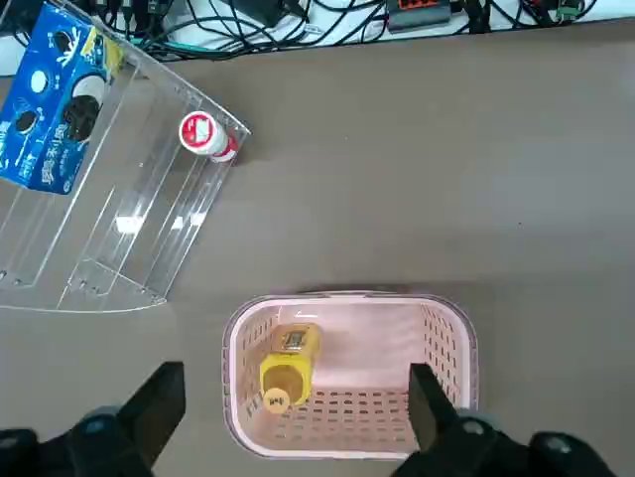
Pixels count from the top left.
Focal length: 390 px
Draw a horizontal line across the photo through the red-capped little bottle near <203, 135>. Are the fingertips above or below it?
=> The fingertips appear below the red-capped little bottle near <203, 135> in the photo.
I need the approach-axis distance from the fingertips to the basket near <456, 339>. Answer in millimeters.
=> Approximately 295 mm.
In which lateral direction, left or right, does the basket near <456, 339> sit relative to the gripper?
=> Going by the photo, right.
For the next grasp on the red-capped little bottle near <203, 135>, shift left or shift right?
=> The answer is left.
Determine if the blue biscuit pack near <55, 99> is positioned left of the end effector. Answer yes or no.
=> yes
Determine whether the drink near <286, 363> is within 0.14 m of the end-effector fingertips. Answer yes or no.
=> no
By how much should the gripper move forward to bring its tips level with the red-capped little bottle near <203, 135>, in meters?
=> 0.370 m along the approach axis.
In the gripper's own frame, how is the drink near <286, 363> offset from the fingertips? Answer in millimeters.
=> The hand-frame displacement from the fingertips to the drink near <286, 363> is 35 mm to the left, 126 mm down and 283 mm forward.
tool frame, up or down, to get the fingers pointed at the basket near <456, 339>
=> In gripper coordinates, the vertical direction toward the basket near <456, 339> is down.
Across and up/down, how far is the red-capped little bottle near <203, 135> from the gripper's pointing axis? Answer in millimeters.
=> Move 150 mm to the left and 148 mm up.
